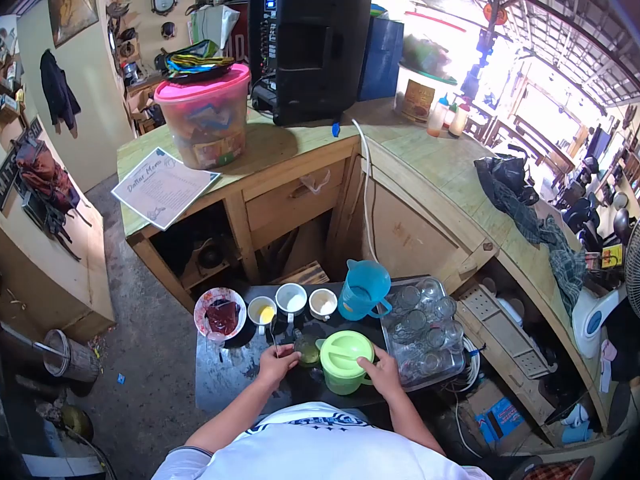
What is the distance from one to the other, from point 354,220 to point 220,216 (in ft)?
1.898

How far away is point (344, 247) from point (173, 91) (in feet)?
3.444

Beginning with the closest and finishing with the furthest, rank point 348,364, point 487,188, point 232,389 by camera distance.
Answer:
point 348,364
point 232,389
point 487,188

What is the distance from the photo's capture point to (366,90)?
0.983 metres

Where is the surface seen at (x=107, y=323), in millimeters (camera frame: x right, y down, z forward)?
(-1623, 664, 1280)

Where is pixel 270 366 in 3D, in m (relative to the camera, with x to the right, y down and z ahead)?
(-0.104, 0.273, 0.474)

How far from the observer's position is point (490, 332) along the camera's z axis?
0.734 m

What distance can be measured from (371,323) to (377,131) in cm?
65.8

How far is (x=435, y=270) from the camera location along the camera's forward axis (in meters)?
0.847

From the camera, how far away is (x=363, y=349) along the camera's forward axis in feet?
1.535

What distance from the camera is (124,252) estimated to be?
1640 millimetres

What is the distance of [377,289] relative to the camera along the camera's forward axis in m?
0.628

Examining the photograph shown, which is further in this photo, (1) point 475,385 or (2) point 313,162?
(1) point 475,385

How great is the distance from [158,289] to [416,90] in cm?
197.0

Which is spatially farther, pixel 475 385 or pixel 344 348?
pixel 475 385

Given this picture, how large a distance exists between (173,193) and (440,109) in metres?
0.967

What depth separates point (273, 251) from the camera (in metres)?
1.074

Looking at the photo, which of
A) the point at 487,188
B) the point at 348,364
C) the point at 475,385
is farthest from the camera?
the point at 475,385

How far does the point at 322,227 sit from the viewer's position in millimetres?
1274

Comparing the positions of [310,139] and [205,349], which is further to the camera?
[310,139]

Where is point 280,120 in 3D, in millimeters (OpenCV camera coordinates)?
(-129, -401, 752)

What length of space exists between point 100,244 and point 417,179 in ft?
7.807

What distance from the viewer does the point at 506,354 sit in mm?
684
